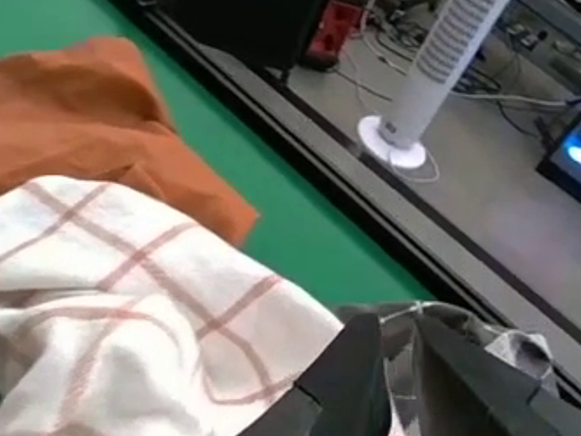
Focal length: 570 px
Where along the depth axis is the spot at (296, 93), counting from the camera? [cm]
217.3
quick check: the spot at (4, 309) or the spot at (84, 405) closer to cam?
spot at (84, 405)
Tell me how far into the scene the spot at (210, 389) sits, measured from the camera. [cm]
29.3
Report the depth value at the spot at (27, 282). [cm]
29.5
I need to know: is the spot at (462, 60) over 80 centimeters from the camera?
yes
